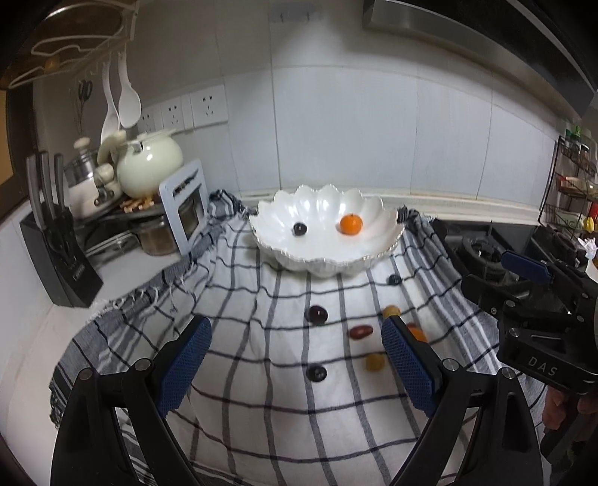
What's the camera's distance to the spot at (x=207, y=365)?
0.257 meters.
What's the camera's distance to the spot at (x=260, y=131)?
0.463 meters.
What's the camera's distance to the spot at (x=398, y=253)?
0.423 meters.
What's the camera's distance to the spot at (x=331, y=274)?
0.347 meters.
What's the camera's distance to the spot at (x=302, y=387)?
0.233 meters.
